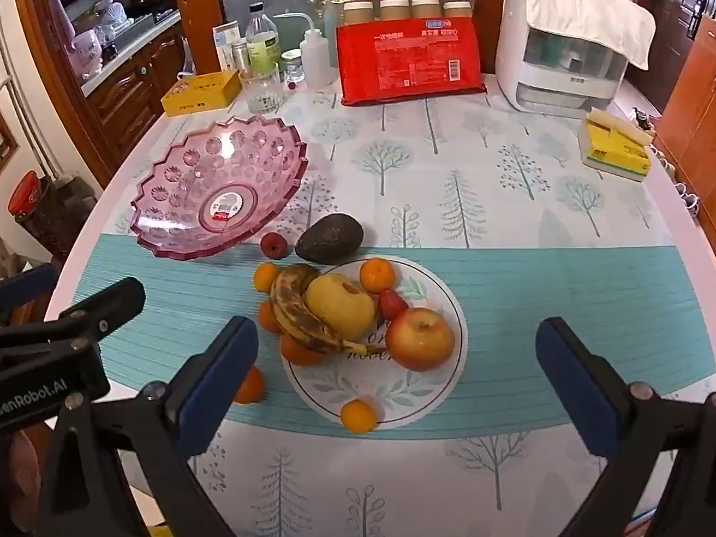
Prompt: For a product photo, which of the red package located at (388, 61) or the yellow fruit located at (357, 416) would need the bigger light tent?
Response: the red package

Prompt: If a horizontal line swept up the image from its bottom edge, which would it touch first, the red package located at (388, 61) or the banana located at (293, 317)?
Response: the banana

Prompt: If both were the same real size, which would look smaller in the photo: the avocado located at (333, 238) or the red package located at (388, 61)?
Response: the red package

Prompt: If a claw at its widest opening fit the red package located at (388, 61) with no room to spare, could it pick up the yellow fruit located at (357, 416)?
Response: yes

